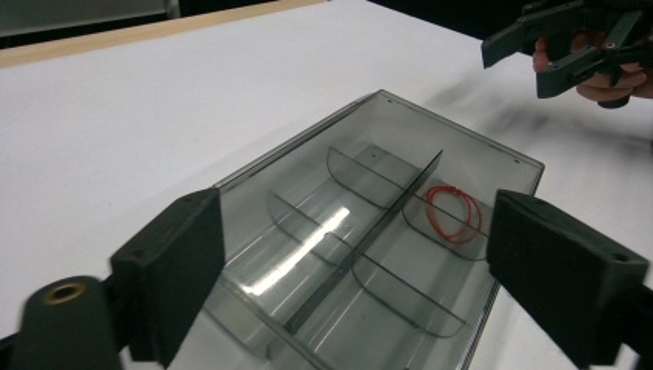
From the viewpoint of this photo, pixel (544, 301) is 7cm away.
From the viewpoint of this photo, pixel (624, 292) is 6cm away.
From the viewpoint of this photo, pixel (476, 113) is 35cm away.
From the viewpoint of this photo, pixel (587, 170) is 30cm away.
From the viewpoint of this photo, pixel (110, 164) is 23cm away.
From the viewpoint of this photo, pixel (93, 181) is 21cm away.
